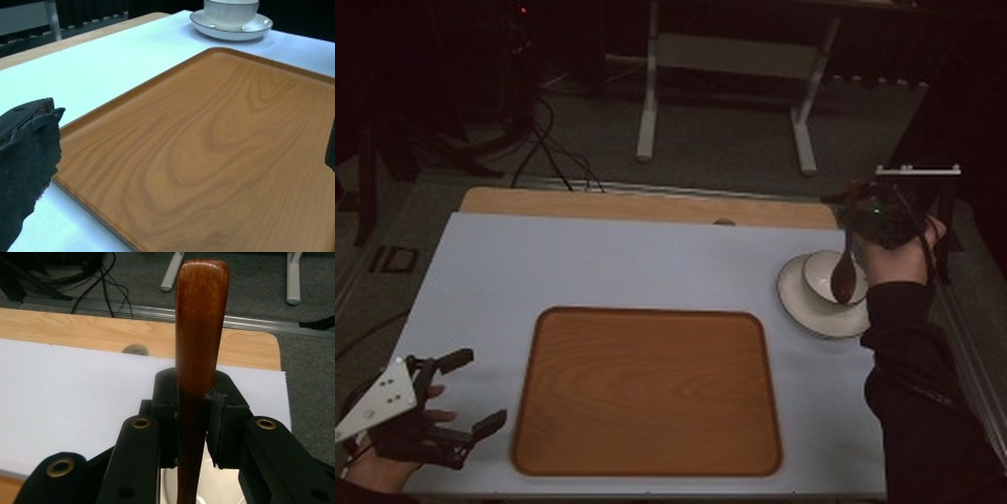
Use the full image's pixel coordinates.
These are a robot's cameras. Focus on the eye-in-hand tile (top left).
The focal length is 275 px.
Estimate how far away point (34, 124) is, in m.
0.078
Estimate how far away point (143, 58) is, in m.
0.484
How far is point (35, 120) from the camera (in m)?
0.079
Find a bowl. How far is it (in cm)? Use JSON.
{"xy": [230, 9], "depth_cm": 54.8}
